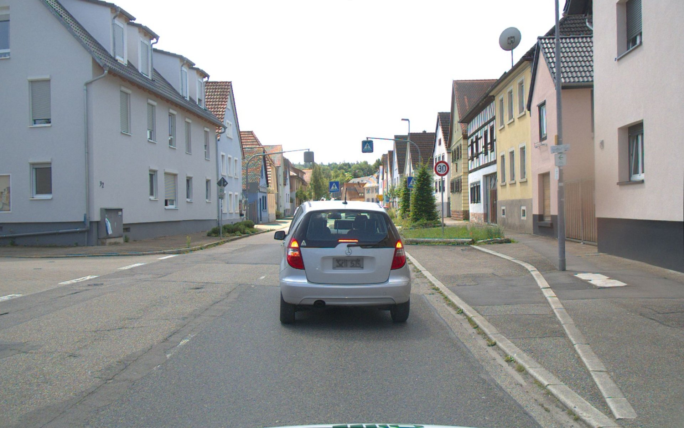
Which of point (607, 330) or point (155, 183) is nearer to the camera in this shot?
point (607, 330)

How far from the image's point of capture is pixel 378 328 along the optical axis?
735cm

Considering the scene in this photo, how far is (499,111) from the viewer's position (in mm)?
31026

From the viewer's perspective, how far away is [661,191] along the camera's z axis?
452 inches

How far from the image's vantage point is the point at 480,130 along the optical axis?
1446 inches

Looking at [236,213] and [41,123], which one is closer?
[41,123]

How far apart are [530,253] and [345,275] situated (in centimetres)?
975

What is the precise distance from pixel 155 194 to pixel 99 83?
21.6 feet

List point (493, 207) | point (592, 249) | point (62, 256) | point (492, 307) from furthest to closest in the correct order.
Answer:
point (493, 207) > point (62, 256) > point (592, 249) > point (492, 307)

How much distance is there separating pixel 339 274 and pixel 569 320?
2.99m

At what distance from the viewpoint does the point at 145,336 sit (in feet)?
22.0

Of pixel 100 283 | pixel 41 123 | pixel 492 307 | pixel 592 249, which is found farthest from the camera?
pixel 41 123

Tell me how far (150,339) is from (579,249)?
12744mm

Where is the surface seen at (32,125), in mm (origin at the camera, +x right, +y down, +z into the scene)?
(-12124, -3120, 22142)

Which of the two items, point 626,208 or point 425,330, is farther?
point 626,208

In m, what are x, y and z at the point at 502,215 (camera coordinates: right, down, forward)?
(8.32, 0.24, 30.91)

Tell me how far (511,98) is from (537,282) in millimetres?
19819

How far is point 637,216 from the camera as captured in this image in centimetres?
1266

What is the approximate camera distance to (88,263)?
53.6 ft

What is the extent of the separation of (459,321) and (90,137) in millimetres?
18097

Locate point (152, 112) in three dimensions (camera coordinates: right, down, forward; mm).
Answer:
(-9247, -4443, 27275)

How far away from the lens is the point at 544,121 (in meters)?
22.7

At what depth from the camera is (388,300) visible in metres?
7.32
